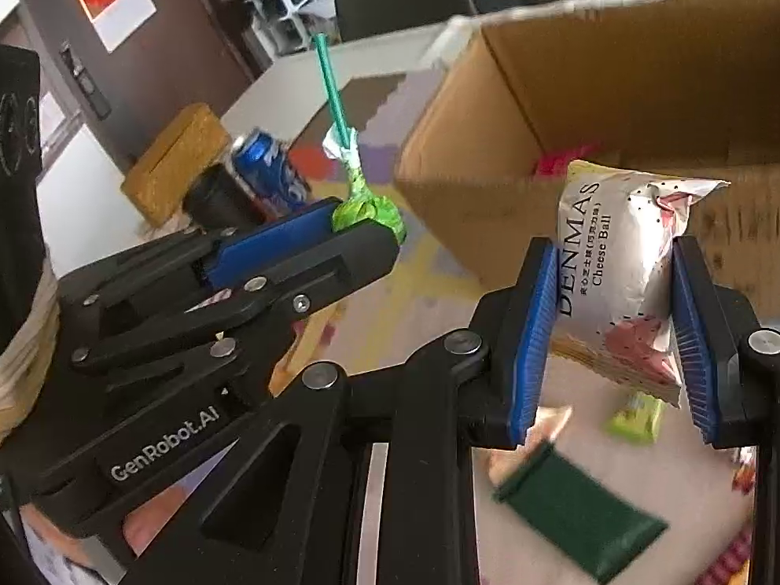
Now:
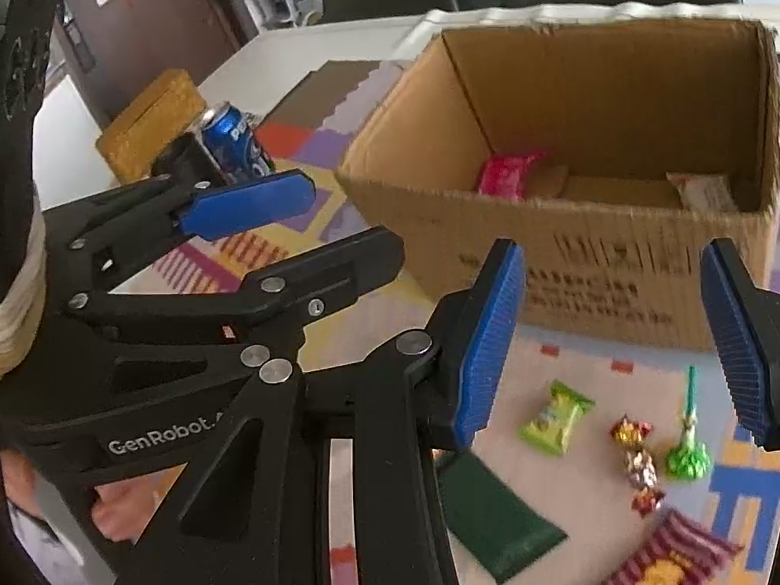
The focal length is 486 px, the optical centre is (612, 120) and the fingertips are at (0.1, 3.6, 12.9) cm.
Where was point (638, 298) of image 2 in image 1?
[721, 270]
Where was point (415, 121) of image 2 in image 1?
[466, 119]
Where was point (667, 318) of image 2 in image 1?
[750, 288]
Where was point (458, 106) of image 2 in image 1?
[504, 101]
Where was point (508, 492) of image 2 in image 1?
[601, 488]
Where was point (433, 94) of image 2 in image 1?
[480, 91]
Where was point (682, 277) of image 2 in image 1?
[769, 242]
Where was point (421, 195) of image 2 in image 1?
[491, 189]
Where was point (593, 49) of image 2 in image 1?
[639, 29]
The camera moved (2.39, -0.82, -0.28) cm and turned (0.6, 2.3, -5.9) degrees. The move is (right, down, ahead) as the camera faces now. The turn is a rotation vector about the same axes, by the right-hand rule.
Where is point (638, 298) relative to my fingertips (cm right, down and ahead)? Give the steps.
Same point in image 1: (721, 270)
Lens distortion: too large to triangulate
Depth ≈ 23.1 cm
Right of the camera ≈ 1.3 cm
Down from the camera ≈ 8.9 cm
Offset = (right, down, depth) − fingertips = (1.3, 8.9, 23.1) − (0.1, 3.6, 12.9) = (1.2, 5.3, 10.2) cm
Between the fingers? no
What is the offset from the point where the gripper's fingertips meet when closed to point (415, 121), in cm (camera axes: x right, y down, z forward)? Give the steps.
Same point in image 1: (466, 119)
Lens distortion: too large to triangulate
Depth ≈ 30.8 cm
Right of the camera ≈ -13.3 cm
Down from the camera ≈ 0.1 cm
Offset = (right, down, depth) − fingertips = (-13.3, 0.1, 30.8) − (0.1, 3.6, 12.9) = (-13.4, -3.5, 17.9) cm
Between the fingers? no
